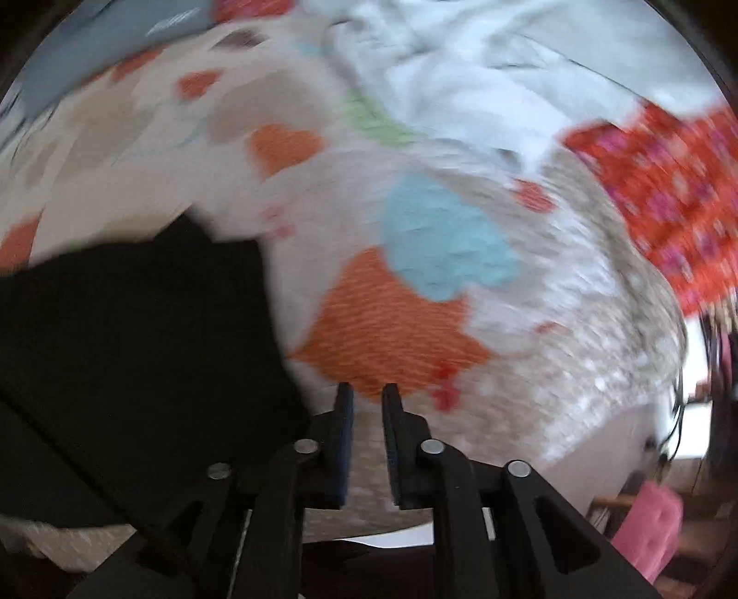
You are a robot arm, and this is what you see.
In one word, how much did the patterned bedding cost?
Unknown; the photo can't tell.
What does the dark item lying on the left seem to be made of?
Fabric
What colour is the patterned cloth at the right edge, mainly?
Red or orange-red
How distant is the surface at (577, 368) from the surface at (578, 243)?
0.104 m
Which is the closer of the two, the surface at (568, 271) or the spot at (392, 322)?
the spot at (392, 322)
